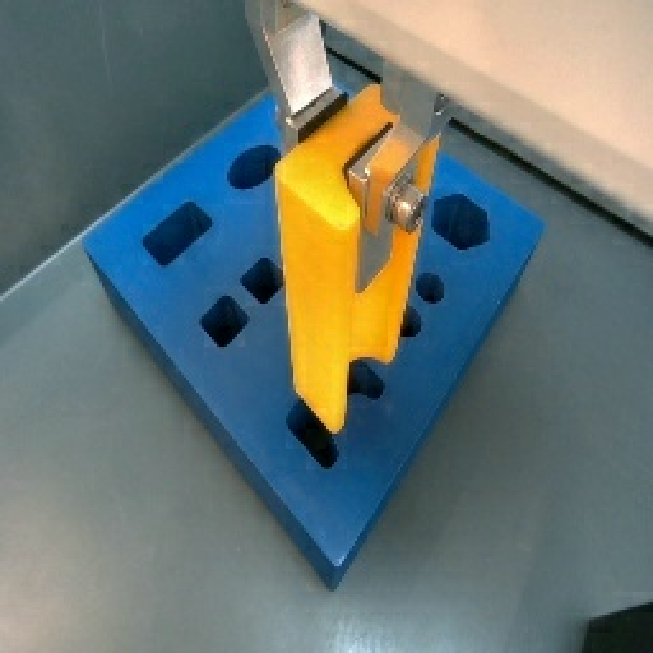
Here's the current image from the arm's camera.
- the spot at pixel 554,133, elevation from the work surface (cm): 20.4
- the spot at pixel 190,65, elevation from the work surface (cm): 4.7
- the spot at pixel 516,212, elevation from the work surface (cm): 4.9
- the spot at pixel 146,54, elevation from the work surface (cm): 6.7
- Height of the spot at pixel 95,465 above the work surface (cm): 0.0
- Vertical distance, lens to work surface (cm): 24.2
